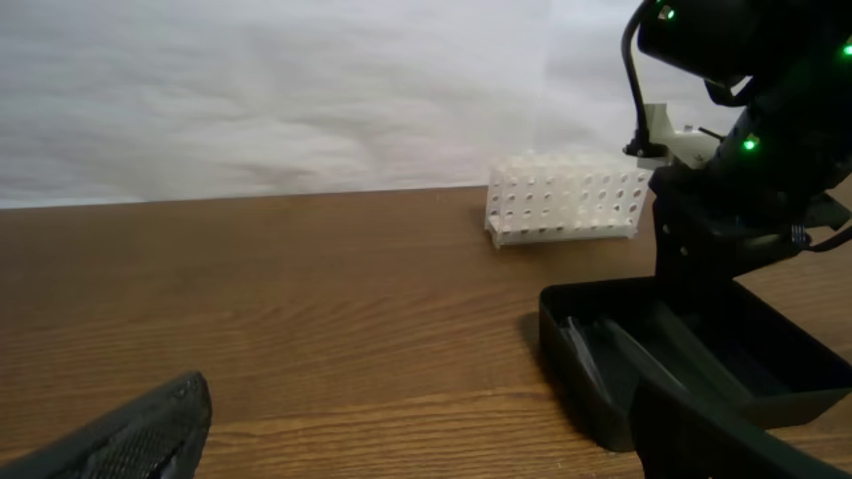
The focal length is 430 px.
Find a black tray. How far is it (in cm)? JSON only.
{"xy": [720, 347], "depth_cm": 35.9}
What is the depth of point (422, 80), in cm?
57.1
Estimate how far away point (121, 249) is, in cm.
48.6
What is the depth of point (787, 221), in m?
0.241
